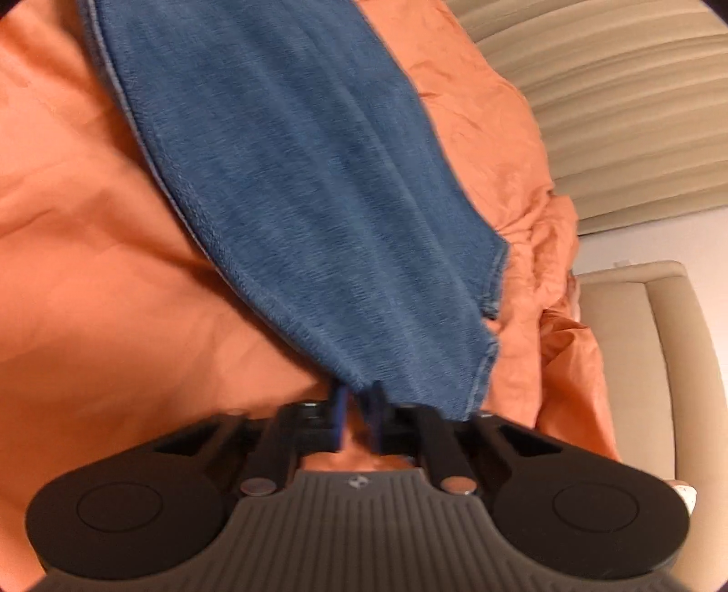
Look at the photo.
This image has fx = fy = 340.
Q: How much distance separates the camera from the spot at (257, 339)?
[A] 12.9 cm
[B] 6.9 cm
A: A
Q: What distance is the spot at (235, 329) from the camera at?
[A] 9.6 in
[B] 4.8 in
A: B
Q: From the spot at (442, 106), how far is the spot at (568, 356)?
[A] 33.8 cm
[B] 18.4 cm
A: A
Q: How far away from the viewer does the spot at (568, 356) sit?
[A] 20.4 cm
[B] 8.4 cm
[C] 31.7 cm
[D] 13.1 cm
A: C
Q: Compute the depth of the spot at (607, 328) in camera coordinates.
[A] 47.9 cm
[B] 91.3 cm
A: B
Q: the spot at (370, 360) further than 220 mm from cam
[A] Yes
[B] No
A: B
